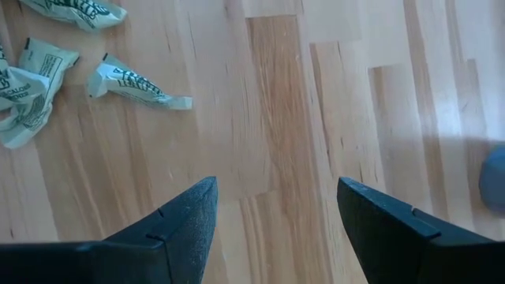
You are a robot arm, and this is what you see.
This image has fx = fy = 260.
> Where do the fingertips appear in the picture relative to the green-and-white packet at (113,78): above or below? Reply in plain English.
The fingertips appear below the green-and-white packet at (113,78) in the picture.
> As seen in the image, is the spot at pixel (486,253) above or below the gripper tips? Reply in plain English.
The spot at pixel (486,253) appears below the gripper tips in the image.
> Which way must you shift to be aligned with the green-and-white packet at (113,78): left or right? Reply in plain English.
To line up with the green-and-white packet at (113,78), the gripper must shift left.
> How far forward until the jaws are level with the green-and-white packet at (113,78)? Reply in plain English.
The along-axis distance from the fingertips to the green-and-white packet at (113,78) works out to 4.4 centimeters.
